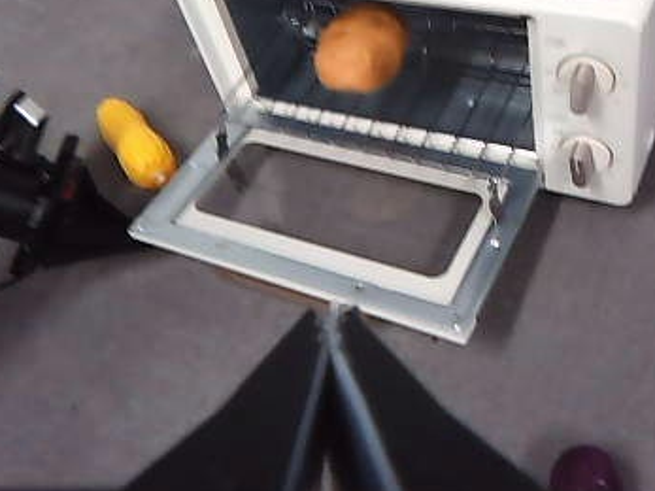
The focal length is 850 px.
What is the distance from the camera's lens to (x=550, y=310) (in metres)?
0.623

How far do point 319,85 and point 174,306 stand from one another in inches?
8.76

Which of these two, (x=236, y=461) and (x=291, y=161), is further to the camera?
(x=291, y=161)

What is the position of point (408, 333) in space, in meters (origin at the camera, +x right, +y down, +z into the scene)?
(0.060, 0.065, 0.640)

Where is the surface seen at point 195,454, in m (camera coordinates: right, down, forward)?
(-0.013, 0.021, 0.088)

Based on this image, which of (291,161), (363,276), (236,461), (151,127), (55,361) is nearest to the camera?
(236,461)

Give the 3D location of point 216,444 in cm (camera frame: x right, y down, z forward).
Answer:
(-1.1, 2.0, 9.0)

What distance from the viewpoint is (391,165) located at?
714 mm

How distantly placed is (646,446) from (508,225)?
0.176m

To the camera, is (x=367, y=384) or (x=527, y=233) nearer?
(x=367, y=384)

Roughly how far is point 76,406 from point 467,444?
61.0 centimetres

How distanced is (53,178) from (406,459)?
626mm

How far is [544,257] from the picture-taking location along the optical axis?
650 mm

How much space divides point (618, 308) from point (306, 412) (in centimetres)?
55.5

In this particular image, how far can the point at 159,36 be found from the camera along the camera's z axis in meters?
0.910

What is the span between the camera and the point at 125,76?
2.890 feet

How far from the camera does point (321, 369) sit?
109 mm

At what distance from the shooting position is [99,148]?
82.3cm

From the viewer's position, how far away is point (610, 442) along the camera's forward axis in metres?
0.559

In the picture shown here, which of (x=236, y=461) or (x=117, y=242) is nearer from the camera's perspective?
(x=236, y=461)

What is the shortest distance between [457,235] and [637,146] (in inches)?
6.20

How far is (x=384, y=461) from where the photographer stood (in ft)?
0.288

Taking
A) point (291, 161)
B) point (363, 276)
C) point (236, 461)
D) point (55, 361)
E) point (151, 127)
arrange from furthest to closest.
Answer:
point (151, 127) → point (291, 161) → point (55, 361) → point (363, 276) → point (236, 461)
